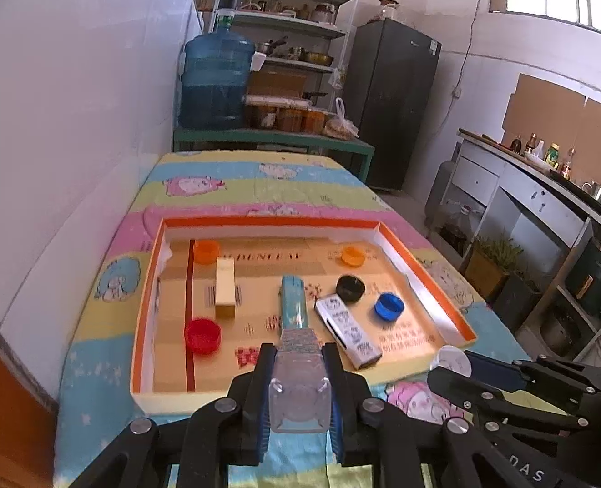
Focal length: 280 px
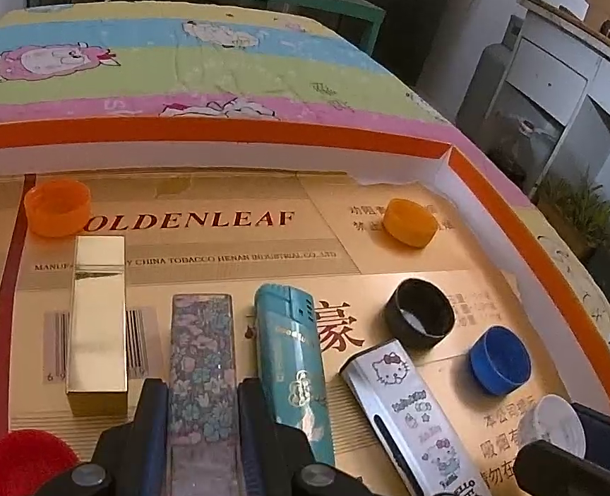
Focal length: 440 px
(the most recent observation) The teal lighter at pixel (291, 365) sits 138 mm from the camera.
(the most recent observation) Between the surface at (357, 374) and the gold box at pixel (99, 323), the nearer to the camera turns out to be the gold box at pixel (99, 323).
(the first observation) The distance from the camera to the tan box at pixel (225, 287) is 241 mm.
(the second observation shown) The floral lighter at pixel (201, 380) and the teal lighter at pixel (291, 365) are 34 mm apart.
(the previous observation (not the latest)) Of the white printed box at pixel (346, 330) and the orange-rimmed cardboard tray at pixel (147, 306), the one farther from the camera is the white printed box.
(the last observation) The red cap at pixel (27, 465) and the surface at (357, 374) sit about 111 mm from each other.
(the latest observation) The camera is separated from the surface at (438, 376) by 172 mm.
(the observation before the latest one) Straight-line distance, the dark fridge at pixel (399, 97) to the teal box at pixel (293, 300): 2166 mm.
